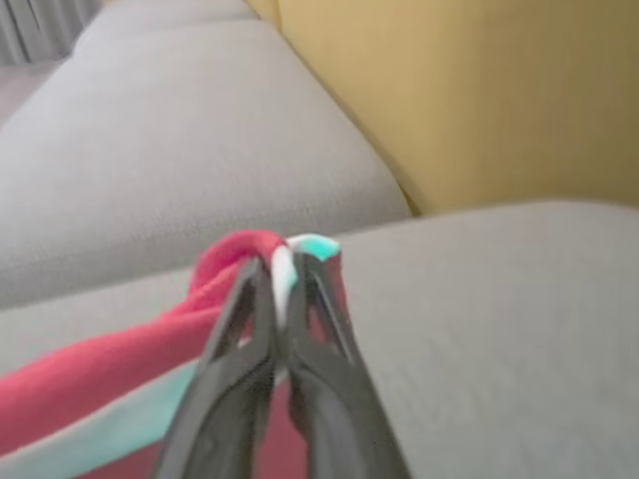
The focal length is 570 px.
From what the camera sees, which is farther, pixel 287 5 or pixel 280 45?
pixel 287 5

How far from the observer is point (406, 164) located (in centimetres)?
67.7

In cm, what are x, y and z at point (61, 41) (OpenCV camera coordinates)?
(-151.4, -116.2, 318.7)

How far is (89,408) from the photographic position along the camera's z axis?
10.4 centimetres

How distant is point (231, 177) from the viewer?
58.7 centimetres

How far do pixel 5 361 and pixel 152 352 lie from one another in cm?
28.2

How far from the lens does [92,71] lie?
105.8 centimetres

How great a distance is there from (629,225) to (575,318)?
0.454ft

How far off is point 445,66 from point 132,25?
1.321 metres

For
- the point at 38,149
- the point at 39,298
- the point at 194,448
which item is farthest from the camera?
the point at 38,149

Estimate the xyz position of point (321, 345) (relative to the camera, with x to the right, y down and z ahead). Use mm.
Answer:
(0, 16, 84)

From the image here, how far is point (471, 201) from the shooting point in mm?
587

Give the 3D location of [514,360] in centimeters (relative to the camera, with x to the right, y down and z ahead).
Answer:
(10.0, 6.2, 30.1)

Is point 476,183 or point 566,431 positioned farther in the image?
point 476,183

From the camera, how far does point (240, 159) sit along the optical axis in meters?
0.618

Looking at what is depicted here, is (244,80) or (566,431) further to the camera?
(244,80)

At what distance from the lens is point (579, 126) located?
1.767ft

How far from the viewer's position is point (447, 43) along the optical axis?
535mm

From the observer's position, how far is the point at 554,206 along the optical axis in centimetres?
46.5

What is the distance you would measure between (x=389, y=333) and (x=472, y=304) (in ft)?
0.187

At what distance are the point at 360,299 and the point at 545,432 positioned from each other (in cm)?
13.2

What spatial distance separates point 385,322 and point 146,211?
31.5cm

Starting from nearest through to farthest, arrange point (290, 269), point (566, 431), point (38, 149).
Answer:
point (290, 269) < point (566, 431) < point (38, 149)
